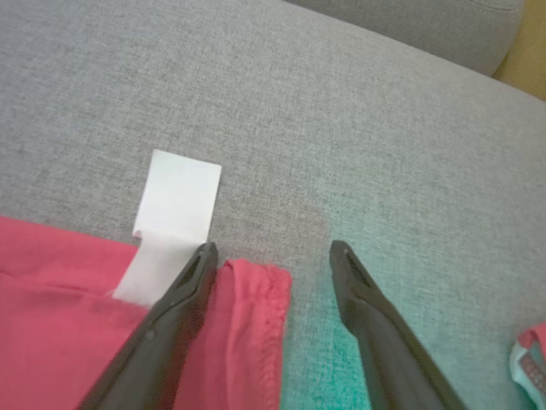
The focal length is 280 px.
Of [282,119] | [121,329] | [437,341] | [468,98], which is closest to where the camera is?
[121,329]

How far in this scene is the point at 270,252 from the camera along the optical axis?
0.106m

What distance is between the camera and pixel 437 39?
1.050ft

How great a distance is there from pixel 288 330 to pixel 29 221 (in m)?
0.097

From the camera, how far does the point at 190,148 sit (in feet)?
0.383

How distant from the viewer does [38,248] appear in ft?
0.271

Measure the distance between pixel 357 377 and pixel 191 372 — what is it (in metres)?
0.058

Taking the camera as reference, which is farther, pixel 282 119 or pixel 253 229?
pixel 282 119

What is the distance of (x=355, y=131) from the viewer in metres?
0.142

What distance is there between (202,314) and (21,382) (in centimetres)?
5.1

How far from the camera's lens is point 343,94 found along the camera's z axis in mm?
152

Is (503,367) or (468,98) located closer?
(503,367)

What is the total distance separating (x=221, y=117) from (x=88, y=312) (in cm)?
9.1

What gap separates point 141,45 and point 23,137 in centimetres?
6.7

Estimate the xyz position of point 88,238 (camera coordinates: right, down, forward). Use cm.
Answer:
(-6.0, 1.1, 8.9)

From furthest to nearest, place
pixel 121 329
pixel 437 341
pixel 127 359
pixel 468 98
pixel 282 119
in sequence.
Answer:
pixel 468 98
pixel 282 119
pixel 437 341
pixel 121 329
pixel 127 359

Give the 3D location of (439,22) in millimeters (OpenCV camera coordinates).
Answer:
(178, -195, 309)

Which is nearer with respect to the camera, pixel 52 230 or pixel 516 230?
pixel 52 230

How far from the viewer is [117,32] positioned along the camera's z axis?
13.6 centimetres

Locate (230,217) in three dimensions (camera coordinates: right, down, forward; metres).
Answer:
(-0.017, 0.005, 0.108)

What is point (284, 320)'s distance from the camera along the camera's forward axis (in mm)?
94

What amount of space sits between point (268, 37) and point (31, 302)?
0.528 ft

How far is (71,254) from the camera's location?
0.085m
